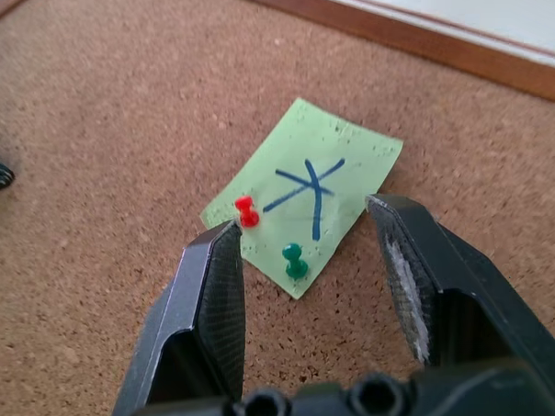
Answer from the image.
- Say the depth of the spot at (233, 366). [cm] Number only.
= 7.6
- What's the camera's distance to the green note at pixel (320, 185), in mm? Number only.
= 152
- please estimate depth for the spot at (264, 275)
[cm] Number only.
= 13.8
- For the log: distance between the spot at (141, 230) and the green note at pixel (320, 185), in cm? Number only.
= 7.7
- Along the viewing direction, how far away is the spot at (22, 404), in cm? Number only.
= 12.6
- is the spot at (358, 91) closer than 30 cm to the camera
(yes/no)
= yes
